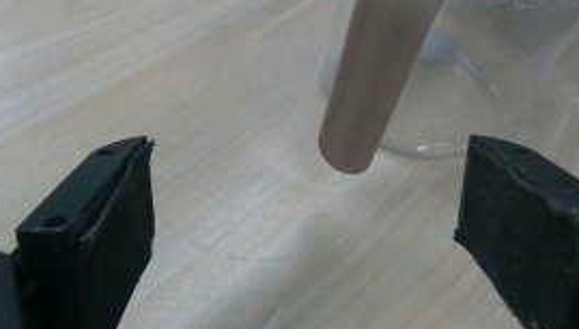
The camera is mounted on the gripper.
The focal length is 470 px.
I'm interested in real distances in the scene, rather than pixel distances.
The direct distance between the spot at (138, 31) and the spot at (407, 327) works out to 163 mm.
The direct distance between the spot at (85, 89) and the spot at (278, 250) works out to 102 mm.
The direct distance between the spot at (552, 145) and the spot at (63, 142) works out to 189 mm.
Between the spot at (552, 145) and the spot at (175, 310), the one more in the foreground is the spot at (175, 310).
